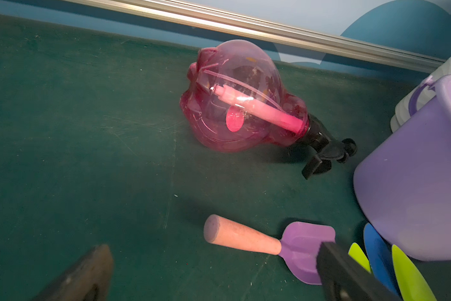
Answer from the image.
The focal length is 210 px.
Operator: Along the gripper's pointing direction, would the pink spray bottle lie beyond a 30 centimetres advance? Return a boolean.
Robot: False
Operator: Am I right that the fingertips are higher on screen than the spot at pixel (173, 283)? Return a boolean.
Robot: True
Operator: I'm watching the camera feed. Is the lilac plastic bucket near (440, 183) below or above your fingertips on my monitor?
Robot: Above
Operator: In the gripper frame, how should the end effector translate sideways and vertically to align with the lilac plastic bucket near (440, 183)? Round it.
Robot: Right: 25 centimetres, then down: 7 centimetres
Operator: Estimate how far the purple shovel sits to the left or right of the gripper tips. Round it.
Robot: Right: 11 centimetres
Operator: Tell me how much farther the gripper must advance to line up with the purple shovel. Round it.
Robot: 12 centimetres
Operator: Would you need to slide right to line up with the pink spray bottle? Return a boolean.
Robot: True
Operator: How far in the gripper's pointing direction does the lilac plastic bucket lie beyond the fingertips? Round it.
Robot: 12 centimetres
